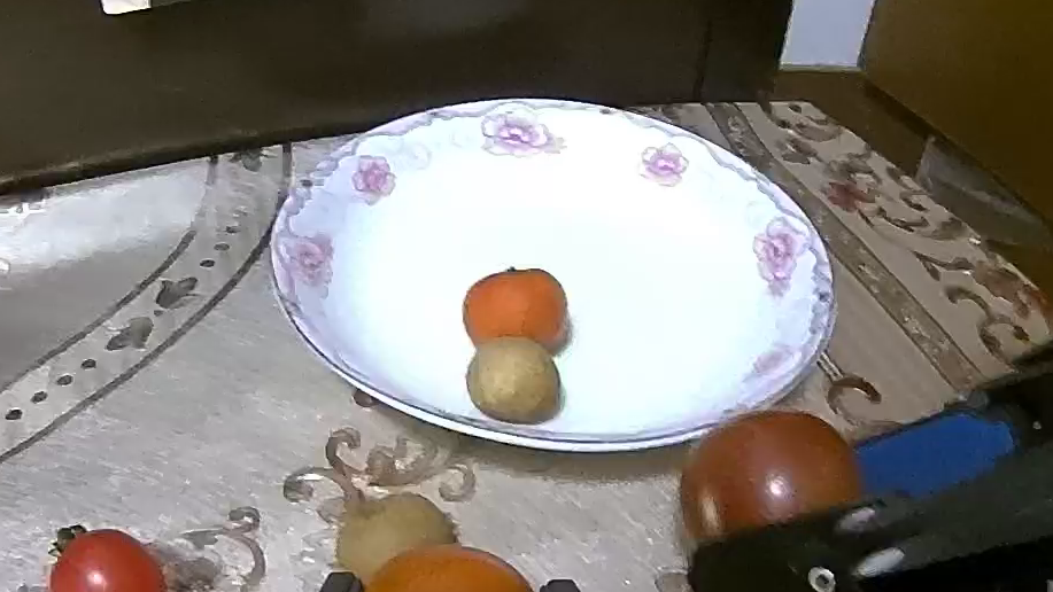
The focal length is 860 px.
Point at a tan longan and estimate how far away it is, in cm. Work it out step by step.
Location: (512, 381)
Endpoints: (466, 381), (560, 381)
Size in pixels = 560 - 466 = 94 px
Real size ≈ 2.6 cm
Depth = focal length × real size / size in pixels = 860 × 2.6 / 94 = 23.8 cm
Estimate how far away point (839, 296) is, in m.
0.298
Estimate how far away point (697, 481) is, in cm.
17.4
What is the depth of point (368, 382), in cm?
21.9
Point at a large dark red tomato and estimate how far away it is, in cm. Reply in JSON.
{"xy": [771, 474], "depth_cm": 16.3}
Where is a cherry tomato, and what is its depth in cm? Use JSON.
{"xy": [107, 585], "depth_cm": 18.5}
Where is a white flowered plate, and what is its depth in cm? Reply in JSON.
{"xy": [730, 199], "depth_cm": 29.6}
